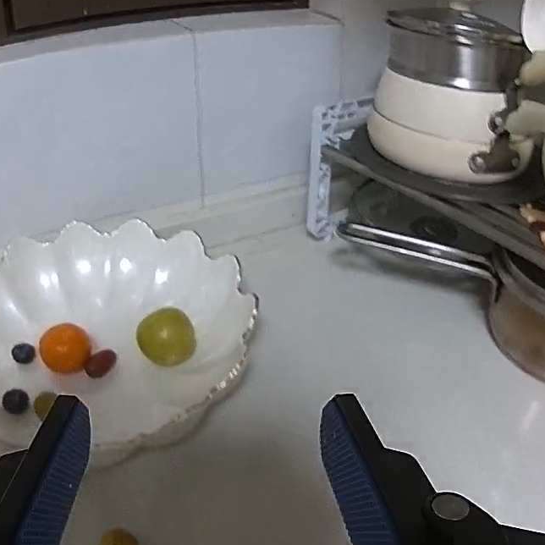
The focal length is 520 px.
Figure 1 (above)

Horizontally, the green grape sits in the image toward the left.
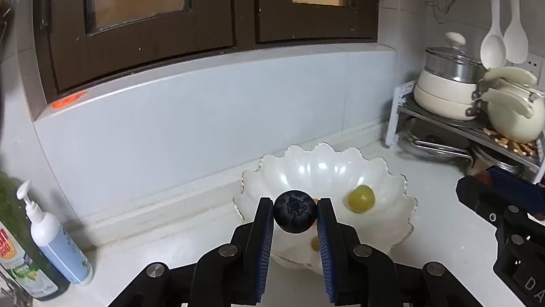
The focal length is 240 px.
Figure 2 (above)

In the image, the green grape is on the right.
